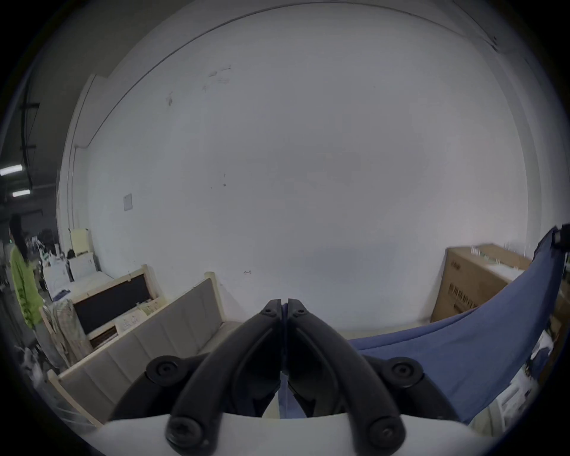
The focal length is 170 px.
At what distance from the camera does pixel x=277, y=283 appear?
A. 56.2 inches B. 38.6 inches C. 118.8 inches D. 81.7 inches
B
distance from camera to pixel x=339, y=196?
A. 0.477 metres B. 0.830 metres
B
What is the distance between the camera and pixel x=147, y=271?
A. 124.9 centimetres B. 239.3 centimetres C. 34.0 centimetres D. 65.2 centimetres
A
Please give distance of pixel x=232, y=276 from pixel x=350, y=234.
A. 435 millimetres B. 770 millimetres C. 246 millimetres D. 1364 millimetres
B
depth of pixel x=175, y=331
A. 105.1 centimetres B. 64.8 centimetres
B
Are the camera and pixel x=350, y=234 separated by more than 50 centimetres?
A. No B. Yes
B
